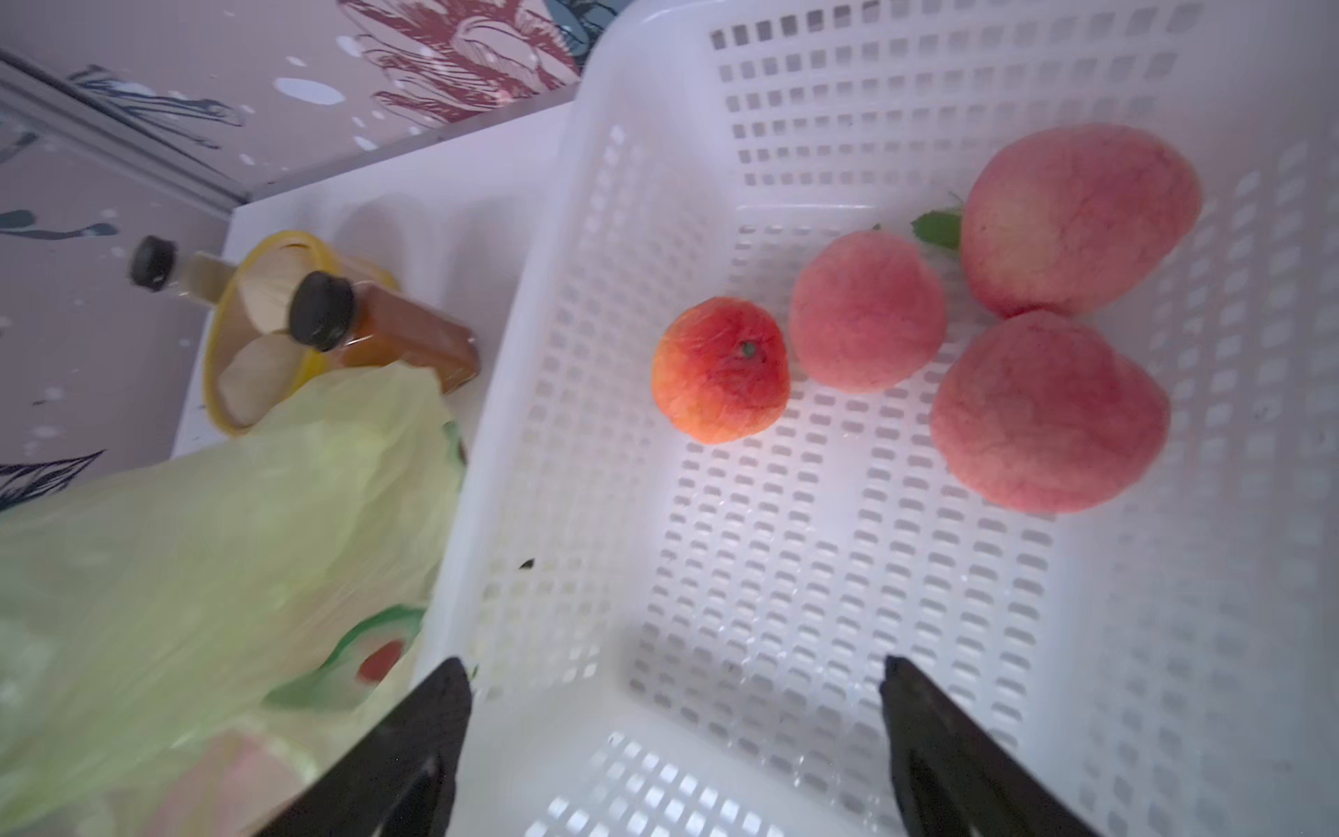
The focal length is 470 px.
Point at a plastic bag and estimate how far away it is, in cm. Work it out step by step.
Pixel: (197, 579)
Opposite edges: (160, 464), (263, 716)
Span in pixels = √((263 - 160)² + (716 - 464)²) = 272 px
Actual span ≈ 8.3 cm
Depth = focal length × actual span / span in pixels = 470 × 8.3 / 272 = 14.3 cm
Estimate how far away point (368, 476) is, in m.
0.180
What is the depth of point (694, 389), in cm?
20.5
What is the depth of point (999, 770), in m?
0.066
